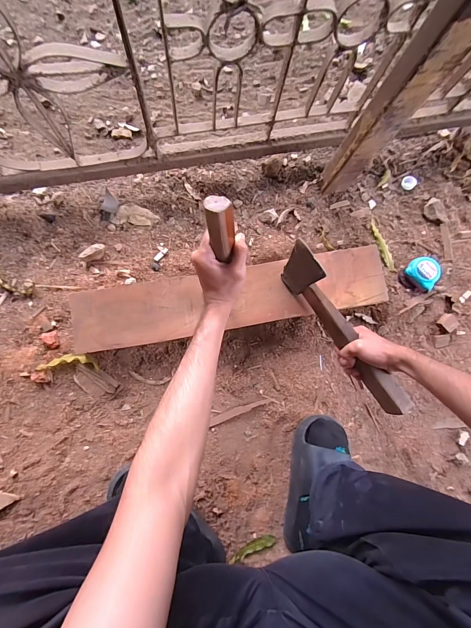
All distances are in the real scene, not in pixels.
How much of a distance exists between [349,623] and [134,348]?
0.511 m

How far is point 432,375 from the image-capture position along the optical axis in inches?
16.50

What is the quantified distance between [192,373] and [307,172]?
550mm

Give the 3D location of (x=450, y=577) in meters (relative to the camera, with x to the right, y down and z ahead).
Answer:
(0.197, 0.241, 0.277)

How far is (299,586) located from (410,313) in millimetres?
540

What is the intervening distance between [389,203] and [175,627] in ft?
2.685

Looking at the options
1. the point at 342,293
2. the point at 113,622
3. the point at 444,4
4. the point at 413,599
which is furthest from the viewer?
the point at 342,293

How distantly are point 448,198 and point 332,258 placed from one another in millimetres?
358

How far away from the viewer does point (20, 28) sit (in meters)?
0.741

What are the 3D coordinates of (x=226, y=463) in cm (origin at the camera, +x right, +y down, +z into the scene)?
(-1.7, 29.4, 59.4)

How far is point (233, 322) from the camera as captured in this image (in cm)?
57.5

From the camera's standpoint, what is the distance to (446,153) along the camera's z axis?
2.412 feet

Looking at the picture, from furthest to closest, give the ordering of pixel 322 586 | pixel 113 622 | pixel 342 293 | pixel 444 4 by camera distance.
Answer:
pixel 342 293 → pixel 322 586 → pixel 444 4 → pixel 113 622

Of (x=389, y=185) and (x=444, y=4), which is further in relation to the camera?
(x=389, y=185)

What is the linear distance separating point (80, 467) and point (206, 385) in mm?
365

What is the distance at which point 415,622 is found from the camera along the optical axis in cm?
28.5

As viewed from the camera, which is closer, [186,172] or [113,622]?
[113,622]

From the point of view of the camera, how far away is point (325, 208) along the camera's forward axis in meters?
0.684

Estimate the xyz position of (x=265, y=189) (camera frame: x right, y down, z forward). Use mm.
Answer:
(67, -277, 688)

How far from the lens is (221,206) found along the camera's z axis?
36.3 centimetres

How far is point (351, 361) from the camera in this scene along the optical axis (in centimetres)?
53.4

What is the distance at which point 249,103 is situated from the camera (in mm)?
786

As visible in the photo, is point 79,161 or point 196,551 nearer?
point 196,551
